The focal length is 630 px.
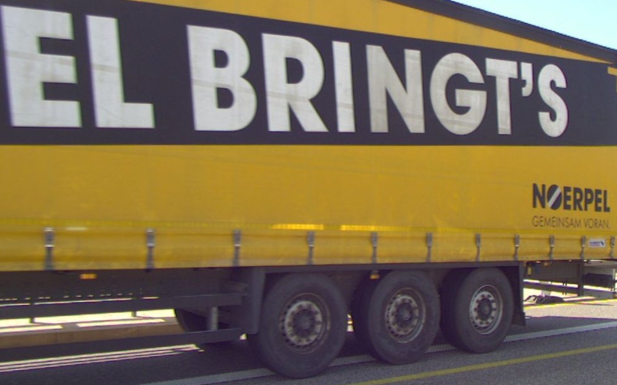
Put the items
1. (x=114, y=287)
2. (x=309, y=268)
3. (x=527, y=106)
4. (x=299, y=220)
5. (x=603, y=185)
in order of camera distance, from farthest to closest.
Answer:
(x=603, y=185) > (x=527, y=106) > (x=309, y=268) > (x=299, y=220) > (x=114, y=287)

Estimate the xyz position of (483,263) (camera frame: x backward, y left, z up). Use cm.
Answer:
(-836, -238, -93)

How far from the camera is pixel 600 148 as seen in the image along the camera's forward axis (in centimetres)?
881

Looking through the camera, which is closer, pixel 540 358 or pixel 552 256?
pixel 540 358

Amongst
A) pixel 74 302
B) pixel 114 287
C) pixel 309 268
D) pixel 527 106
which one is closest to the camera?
pixel 114 287

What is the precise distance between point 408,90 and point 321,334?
3.37 m

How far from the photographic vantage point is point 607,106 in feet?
29.5

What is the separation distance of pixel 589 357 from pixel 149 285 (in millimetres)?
5031

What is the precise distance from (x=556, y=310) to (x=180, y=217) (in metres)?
5.58

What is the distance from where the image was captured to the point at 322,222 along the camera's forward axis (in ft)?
20.7

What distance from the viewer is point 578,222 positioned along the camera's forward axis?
847 cm

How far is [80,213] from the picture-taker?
5077mm

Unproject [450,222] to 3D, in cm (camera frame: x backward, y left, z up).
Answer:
(-728, -167, -34)

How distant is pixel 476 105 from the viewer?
744 cm

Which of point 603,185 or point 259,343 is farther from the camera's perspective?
point 603,185

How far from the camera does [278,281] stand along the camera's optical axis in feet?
21.3

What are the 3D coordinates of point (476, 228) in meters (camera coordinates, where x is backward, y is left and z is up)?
(-7.42, -2.03, -0.41)

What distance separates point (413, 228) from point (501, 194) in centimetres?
154

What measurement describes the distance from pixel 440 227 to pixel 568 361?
6.66 ft

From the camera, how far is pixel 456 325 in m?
7.42

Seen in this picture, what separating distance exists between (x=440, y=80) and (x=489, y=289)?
2.63 meters

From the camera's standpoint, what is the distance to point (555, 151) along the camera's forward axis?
27.2 ft

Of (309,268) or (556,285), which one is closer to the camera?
(309,268)
